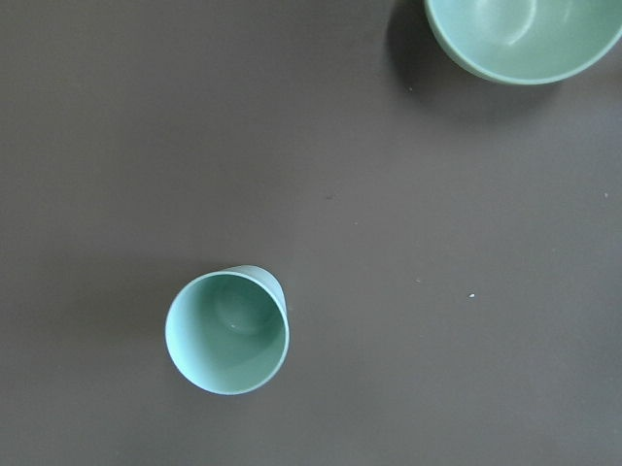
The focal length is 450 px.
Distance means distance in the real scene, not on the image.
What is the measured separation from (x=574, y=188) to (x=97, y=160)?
36.5cm

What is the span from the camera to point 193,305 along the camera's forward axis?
1.047 ft

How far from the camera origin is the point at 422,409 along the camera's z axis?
1.182 ft

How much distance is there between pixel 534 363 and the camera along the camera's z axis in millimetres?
354

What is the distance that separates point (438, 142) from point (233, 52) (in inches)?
6.61

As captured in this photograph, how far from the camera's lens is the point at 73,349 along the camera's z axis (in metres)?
0.363

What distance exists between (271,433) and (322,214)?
18.4cm

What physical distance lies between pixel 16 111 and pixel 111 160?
0.271ft

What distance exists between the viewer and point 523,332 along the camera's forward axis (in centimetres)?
35.1

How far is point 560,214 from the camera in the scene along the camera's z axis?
0.342 metres

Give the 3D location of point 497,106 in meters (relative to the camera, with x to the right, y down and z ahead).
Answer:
(0.138, -0.094, 0.335)

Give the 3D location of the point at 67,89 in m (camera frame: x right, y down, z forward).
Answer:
(-0.186, -0.108, 0.342)

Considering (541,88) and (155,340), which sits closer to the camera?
(541,88)

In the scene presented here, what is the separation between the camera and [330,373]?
1.180ft

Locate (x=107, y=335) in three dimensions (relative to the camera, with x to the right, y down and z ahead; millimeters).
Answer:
(-165, 84, 361)

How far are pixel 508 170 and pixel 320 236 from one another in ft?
0.495

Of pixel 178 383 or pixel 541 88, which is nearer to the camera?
pixel 541 88

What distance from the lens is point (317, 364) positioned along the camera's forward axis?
35.9 centimetres

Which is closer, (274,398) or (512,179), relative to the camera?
(512,179)

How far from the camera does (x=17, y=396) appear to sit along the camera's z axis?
369 mm

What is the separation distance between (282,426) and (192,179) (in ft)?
0.693
